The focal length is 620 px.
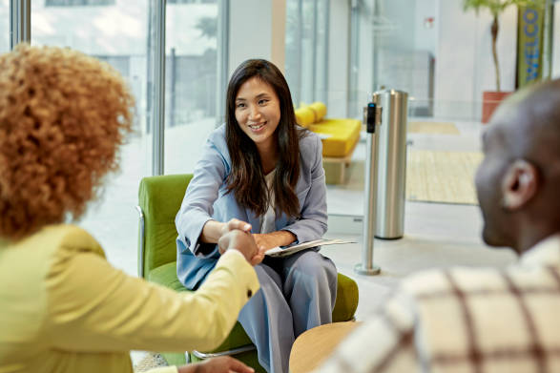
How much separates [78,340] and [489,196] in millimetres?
648

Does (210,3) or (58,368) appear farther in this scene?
(210,3)

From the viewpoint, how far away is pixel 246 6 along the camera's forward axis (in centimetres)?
507

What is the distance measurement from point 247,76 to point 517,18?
5314 mm

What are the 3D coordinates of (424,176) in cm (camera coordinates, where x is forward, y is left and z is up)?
(555, -128, 9)

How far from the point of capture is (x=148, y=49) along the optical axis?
155 inches

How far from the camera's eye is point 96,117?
103 cm

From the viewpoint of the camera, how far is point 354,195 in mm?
5148

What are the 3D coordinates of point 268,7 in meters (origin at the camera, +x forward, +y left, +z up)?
(5.04, 0.09, 1.45)

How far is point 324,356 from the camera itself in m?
1.87

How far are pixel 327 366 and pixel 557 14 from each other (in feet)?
24.5

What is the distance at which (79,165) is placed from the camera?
1.01 meters

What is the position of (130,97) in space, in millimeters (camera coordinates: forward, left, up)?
(1150, 276, 163)

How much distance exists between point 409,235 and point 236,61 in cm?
206

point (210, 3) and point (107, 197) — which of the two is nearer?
point (107, 197)

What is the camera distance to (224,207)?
8.54ft

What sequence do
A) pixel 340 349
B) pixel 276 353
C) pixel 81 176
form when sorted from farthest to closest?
pixel 276 353 → pixel 81 176 → pixel 340 349

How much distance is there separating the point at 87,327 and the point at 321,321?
1487 millimetres

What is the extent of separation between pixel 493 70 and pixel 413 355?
6.76 m

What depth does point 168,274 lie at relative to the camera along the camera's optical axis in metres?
2.66

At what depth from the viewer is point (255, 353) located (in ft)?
7.78

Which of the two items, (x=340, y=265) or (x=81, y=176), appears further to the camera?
(x=340, y=265)

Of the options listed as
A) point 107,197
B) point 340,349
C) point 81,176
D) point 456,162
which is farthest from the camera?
point 456,162
